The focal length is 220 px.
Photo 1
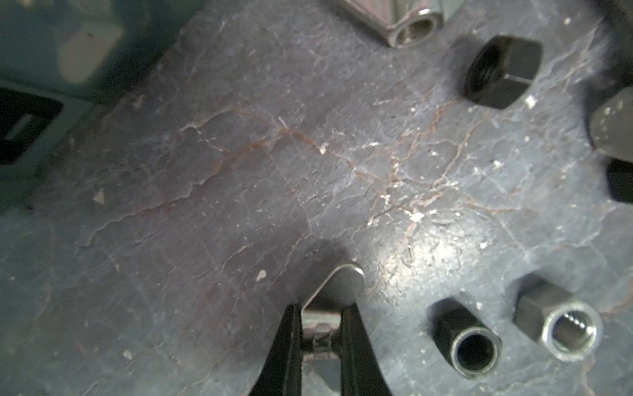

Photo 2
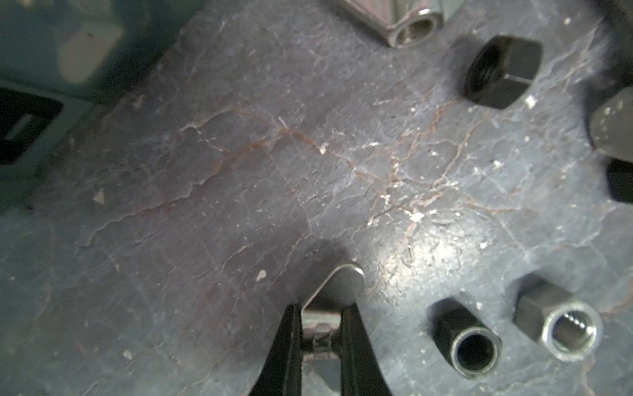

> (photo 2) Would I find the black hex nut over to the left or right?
right
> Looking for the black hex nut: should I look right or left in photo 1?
right
